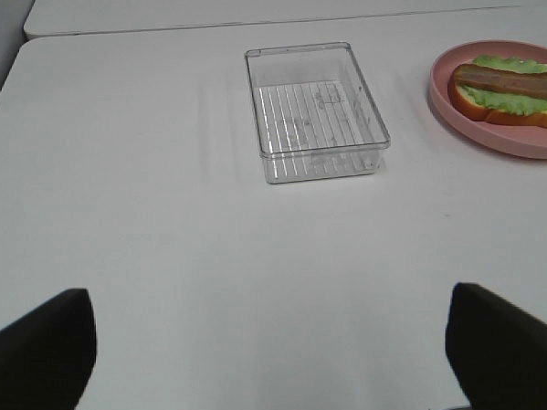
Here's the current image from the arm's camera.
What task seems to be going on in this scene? Probably moving items on a table
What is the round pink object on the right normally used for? It is normally used for serving or holding food.
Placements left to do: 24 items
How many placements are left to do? There are 24 items left to place.
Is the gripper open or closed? It is open
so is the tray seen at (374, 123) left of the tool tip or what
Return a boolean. false
